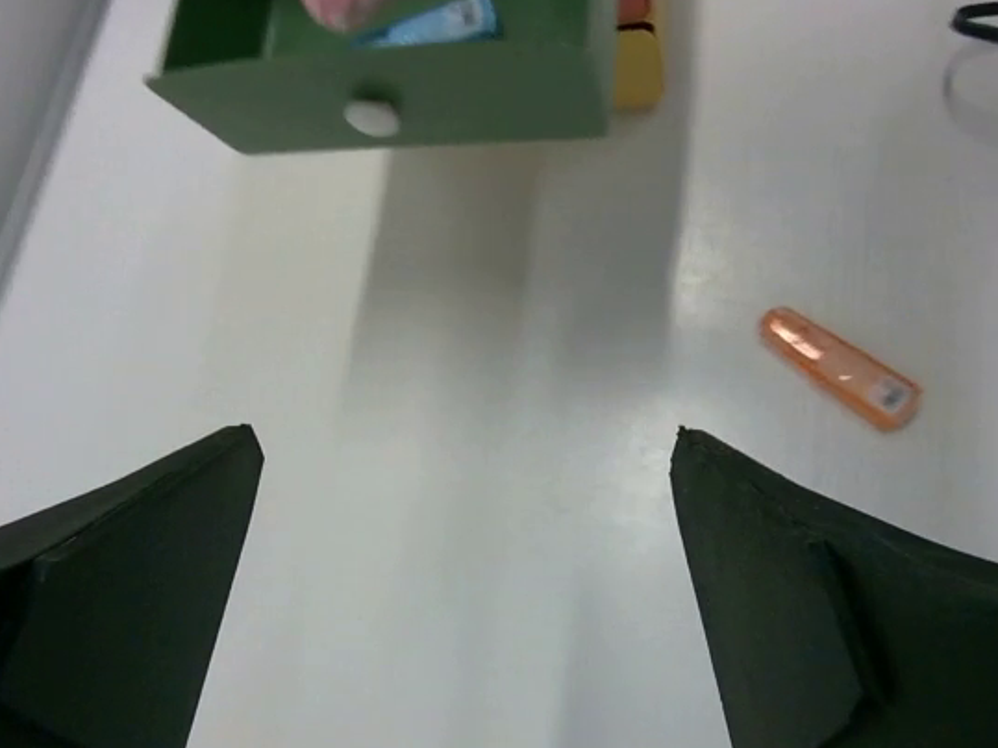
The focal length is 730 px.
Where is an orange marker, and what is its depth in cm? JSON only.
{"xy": [867, 386], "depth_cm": 36.0}
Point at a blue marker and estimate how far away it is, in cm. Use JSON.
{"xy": [469, 19], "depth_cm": 31.4}
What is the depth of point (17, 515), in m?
0.52
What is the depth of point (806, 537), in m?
0.09
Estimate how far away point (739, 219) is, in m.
0.42
